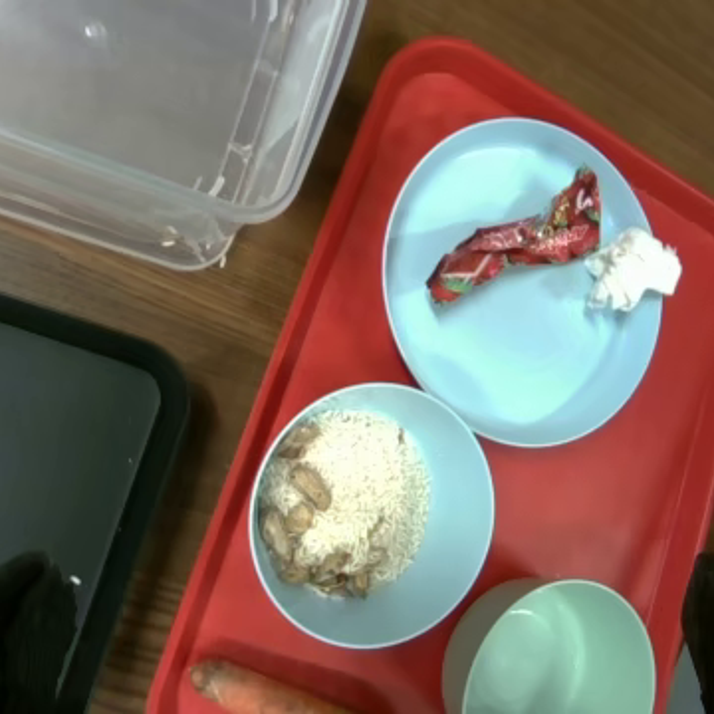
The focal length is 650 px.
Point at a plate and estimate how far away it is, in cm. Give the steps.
Location: (532, 359)
Opposite edges: (492, 122), (548, 445)
Span in pixels = sqrt((548 - 492)^2 + (445 - 122)^2) = 328 px
Actual span: about 18.3 cm
Distance = focal length * actual span / span in pixels = 650 * 18.3 / 328 = 36.3 cm
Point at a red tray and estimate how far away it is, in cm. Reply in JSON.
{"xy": [607, 496], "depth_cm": 39.8}
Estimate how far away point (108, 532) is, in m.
0.29
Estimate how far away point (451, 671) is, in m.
0.33
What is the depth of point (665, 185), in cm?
41.6
